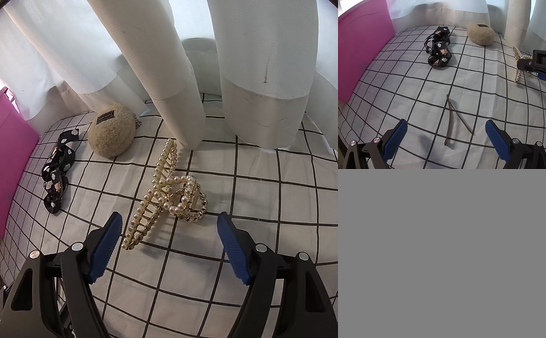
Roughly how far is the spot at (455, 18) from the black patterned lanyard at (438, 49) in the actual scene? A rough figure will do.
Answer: Roughly 147 mm
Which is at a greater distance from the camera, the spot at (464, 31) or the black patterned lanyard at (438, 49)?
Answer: The spot at (464, 31)
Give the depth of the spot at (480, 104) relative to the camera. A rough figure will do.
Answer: Roughly 129 mm
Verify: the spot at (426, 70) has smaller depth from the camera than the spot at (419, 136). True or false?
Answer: False
